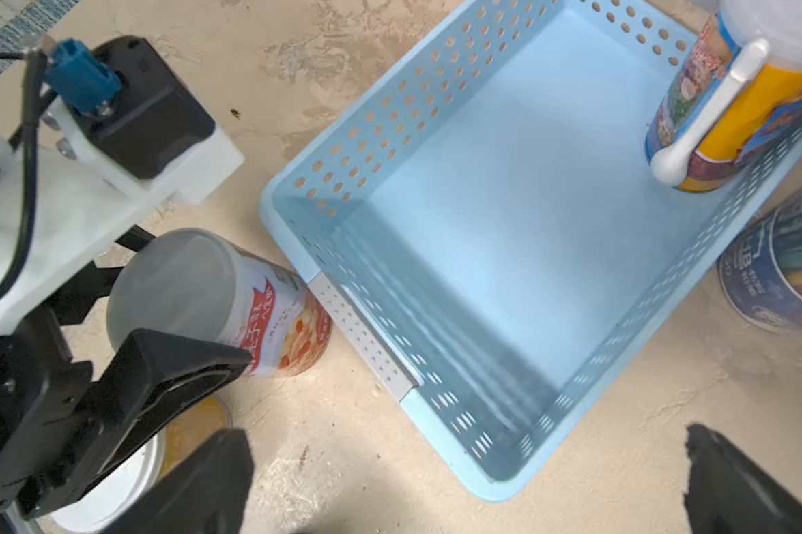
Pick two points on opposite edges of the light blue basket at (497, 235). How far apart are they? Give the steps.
Real size ≈ 29.9 cm
Edge pixels: (371, 365), (667, 16)
Size in the image = √((667 - 371)² + (365 - 16)²) = 458 px
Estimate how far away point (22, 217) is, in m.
0.146
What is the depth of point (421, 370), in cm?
27.3
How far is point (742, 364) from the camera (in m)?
0.295
